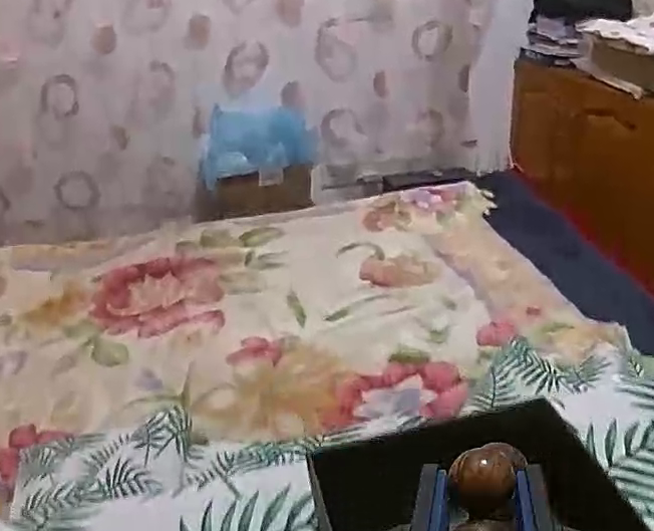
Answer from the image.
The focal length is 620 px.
- Estimate how far from the lens the surface at 161,173 is. Report lengths in centimeters.
- About 204 centimeters.
- Find the difference in distance from the camera, the surface at 391,107 versus the surface at 478,181. Report lengths in centimeters.
- About 56 centimeters.
- How far is the surface at 401,105 located from the surface at 478,181? Report lengths in centimeters.
- About 68 centimeters.
